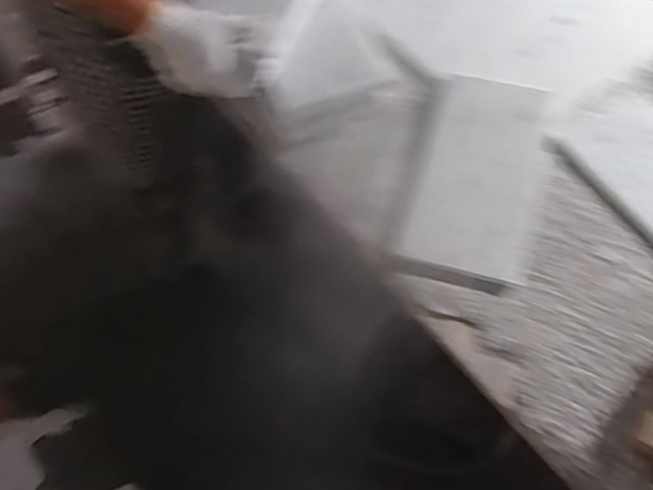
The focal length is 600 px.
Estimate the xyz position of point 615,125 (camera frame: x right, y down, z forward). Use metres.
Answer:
(0.393, -0.162, 0.825)

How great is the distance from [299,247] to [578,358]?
74.3 centimetres

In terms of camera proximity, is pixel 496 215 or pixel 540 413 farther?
pixel 496 215

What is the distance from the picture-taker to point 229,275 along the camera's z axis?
4.373 feet

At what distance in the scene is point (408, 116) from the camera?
32.39 inches

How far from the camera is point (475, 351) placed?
27.52 inches

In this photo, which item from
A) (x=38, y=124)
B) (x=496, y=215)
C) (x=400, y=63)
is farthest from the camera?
(x=38, y=124)

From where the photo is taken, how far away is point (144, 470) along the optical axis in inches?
48.60

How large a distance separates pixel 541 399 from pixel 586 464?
7.9cm

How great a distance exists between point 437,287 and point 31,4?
69.9 cm

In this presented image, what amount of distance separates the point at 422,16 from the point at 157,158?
1.849ft

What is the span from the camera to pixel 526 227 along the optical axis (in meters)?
0.743

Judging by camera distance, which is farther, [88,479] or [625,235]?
[88,479]

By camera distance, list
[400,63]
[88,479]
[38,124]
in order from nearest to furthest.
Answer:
[400,63] < [88,479] < [38,124]

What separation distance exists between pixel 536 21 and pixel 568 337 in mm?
499

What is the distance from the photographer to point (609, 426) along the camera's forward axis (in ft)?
2.117

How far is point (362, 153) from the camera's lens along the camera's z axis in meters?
0.830

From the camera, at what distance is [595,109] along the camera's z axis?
0.841m

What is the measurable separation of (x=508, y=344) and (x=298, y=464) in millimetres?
700

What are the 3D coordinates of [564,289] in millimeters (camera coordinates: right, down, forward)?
(282, 53, 715)

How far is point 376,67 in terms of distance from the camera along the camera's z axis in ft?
2.717

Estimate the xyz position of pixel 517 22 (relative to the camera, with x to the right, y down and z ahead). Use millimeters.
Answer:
(289, -338, 922)
